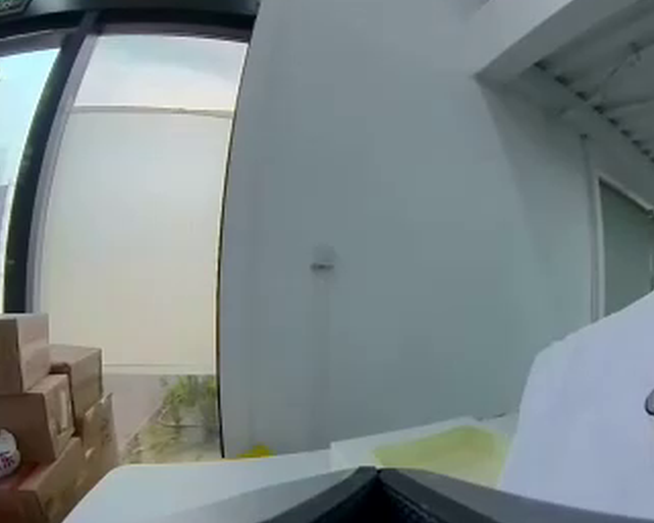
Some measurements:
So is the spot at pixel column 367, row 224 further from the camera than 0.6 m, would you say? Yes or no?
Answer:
Yes
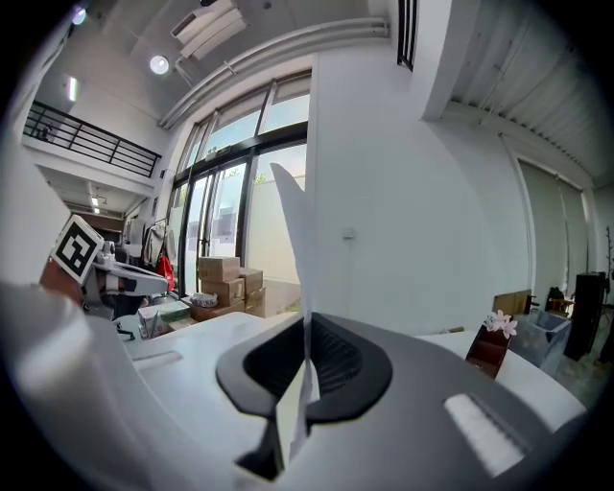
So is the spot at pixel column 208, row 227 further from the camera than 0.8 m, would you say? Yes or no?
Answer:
Yes
